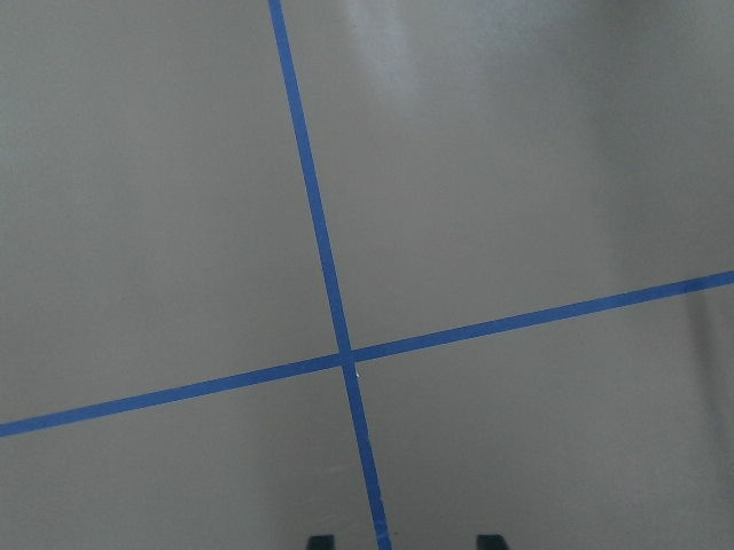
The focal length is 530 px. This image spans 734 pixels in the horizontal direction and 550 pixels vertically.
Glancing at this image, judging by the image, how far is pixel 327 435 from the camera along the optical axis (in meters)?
0.417

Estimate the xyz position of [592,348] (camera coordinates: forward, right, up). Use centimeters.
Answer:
(42.4, 18.0, -5.7)

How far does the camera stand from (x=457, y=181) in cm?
43.7

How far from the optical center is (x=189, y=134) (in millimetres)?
440

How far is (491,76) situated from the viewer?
1.465 feet

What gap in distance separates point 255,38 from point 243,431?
324mm

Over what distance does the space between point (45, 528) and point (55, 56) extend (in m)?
0.382

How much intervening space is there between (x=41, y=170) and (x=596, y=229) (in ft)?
1.499

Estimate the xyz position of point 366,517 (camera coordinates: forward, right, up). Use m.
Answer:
(0.411, 0.000, -0.186)

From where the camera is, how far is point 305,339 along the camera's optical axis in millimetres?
424

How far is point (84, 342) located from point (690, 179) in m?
0.510

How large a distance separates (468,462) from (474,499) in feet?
0.092

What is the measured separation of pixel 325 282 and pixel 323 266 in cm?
1.3

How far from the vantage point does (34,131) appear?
439 millimetres

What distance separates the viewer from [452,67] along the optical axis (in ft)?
1.467

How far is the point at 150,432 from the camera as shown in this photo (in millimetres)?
416

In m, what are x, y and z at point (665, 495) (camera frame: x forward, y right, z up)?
(0.413, 0.233, -0.171)

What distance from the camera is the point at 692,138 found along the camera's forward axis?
0.442m

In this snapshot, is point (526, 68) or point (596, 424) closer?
point (596, 424)

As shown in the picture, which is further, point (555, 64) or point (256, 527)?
point (555, 64)

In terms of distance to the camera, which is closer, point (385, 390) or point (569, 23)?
point (385, 390)
